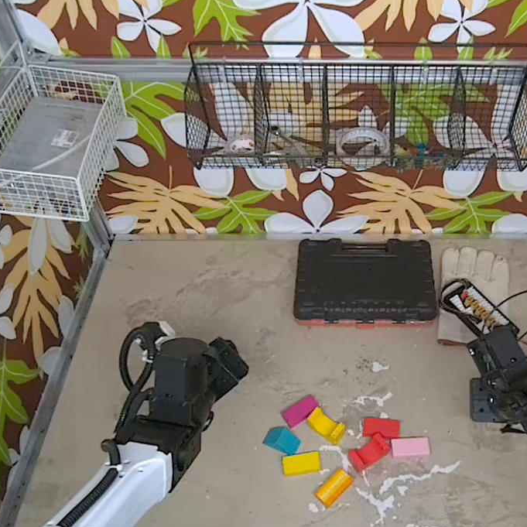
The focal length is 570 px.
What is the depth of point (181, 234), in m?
1.268
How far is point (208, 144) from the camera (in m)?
0.994
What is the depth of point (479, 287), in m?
1.118
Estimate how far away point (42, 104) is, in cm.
94.3
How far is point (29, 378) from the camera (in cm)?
99.4
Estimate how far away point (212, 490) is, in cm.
88.8
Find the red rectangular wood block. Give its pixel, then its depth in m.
(371, 426), 0.954 m
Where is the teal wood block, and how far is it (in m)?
(279, 438), 0.913 m
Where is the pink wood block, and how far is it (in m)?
(401, 447), 0.921 m
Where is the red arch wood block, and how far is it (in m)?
(359, 460), 0.894 m
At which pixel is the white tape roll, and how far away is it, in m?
(350, 139), 0.998 m
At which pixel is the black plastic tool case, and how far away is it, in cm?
(393, 282), 110.3 cm
